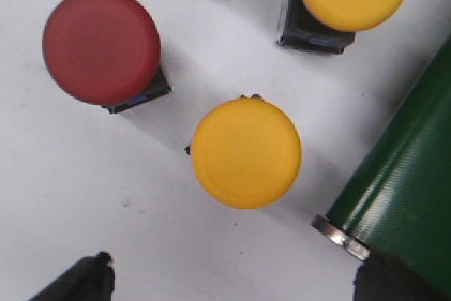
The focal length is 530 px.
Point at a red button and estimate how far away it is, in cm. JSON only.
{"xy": [102, 43], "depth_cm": 17.5}
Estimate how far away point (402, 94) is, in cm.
25.6
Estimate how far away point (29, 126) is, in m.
0.25
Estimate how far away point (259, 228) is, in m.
0.26
